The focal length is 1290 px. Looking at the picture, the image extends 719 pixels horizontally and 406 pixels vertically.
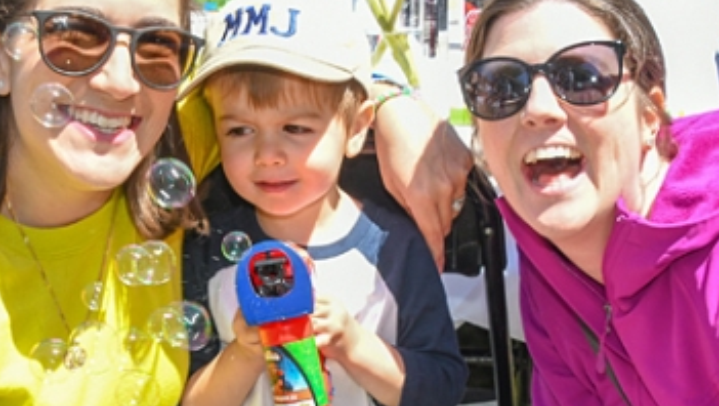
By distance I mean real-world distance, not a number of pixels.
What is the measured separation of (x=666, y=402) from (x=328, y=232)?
2.10 ft

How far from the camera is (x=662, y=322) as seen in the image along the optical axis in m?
1.86

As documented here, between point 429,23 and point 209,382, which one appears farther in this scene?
point 429,23

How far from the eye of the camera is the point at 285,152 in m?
2.11

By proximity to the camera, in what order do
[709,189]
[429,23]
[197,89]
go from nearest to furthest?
1. [709,189]
2. [197,89]
3. [429,23]

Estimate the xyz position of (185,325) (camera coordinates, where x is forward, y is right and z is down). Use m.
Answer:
(2.07, -0.28, 0.20)

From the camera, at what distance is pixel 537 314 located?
2.17m

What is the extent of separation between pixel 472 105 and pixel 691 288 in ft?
1.37

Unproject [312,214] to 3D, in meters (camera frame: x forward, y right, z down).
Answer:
(2.22, -0.08, 0.02)

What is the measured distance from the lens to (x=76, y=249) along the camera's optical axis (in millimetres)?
2025

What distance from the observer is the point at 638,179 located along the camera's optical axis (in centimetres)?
195

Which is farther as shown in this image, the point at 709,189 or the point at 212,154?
the point at 212,154

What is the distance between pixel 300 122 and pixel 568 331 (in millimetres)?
552

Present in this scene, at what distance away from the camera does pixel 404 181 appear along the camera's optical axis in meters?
2.16

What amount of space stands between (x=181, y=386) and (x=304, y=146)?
17.5 inches

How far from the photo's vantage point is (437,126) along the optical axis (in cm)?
222

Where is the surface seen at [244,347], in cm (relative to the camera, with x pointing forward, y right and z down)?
(203, -18, 23)

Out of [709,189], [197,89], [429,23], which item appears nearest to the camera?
[709,189]

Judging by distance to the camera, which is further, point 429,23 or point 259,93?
point 429,23

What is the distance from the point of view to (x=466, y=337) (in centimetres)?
350

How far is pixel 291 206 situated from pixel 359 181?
218 millimetres

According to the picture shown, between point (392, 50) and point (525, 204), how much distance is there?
1.17 meters

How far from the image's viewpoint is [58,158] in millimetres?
1900
